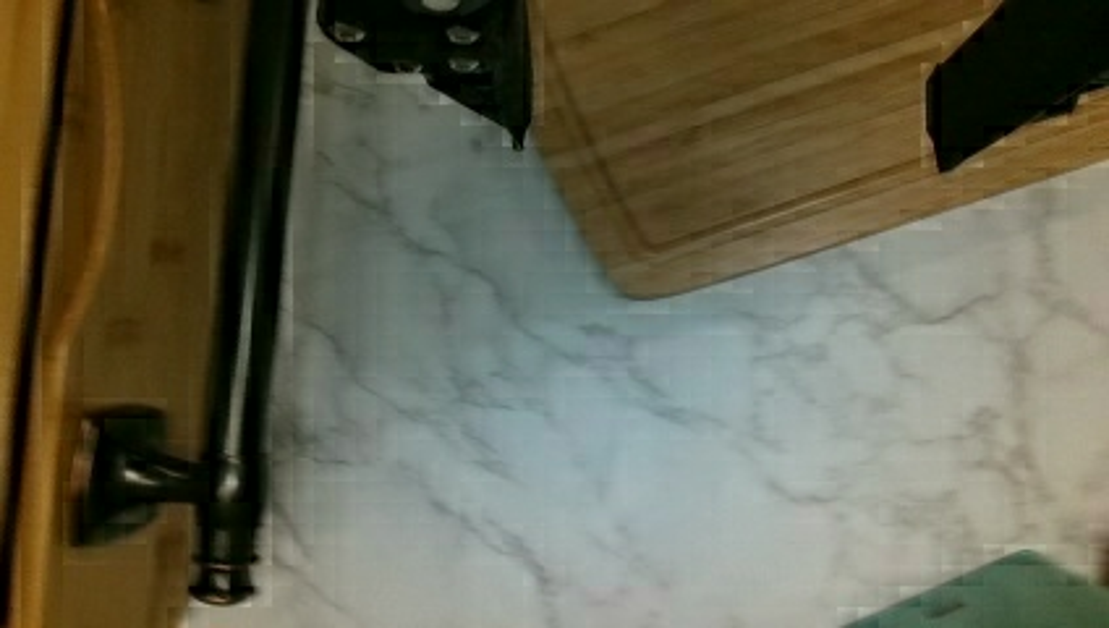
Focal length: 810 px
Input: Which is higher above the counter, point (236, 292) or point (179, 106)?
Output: point (236, 292)
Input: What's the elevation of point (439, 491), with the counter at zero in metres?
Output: 0.000
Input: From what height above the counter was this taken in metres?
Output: 0.386
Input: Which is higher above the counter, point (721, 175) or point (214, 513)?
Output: point (214, 513)
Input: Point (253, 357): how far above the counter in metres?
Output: 0.089
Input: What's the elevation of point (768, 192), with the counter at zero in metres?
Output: 0.016
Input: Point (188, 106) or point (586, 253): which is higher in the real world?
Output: point (188, 106)
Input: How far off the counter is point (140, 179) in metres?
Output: 0.087
